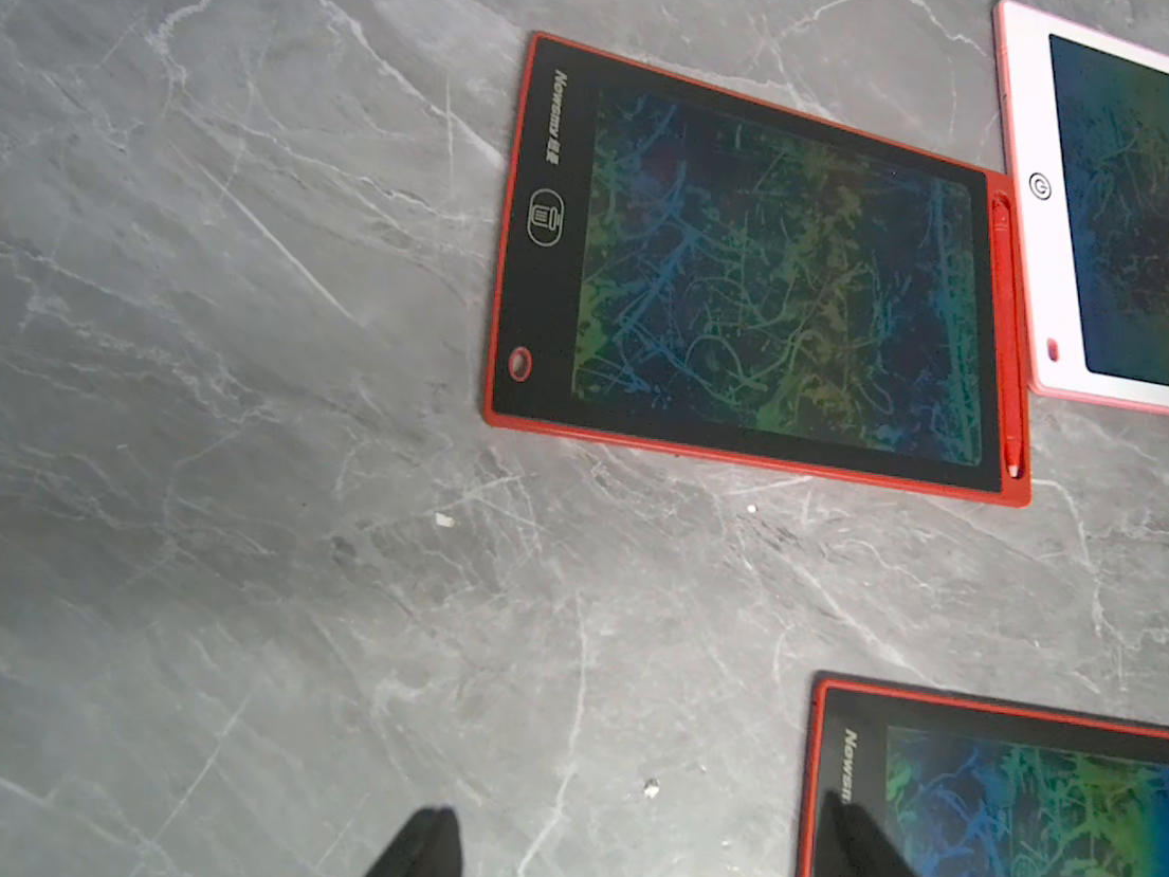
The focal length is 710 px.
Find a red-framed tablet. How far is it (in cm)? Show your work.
Location: (760, 287)
Edges: (749, 464), (803, 114)
Size in pixels = √((803 − 749)² + (464 − 114)²) = 354 px
Actual size ≈ 14.3 cm
Depth = focal length × actual size ÷ size in pixels = 710 × 14.3 ÷ 354 = 28.7 cm
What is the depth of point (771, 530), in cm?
25.9
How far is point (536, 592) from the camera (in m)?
0.229
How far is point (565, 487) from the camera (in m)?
0.239
